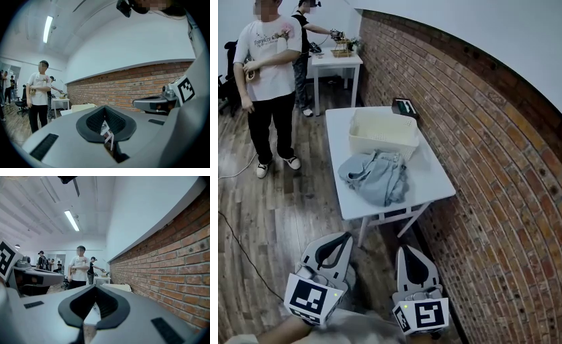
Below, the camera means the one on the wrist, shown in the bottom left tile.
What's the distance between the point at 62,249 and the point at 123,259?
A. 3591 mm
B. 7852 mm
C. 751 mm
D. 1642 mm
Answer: A
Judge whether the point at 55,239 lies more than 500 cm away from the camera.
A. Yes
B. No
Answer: B
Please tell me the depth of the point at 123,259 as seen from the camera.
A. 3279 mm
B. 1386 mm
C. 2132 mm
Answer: B
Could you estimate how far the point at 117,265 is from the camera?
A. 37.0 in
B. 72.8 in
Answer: B
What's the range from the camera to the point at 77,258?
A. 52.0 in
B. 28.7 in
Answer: A
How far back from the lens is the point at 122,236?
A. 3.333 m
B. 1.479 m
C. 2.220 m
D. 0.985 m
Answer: D
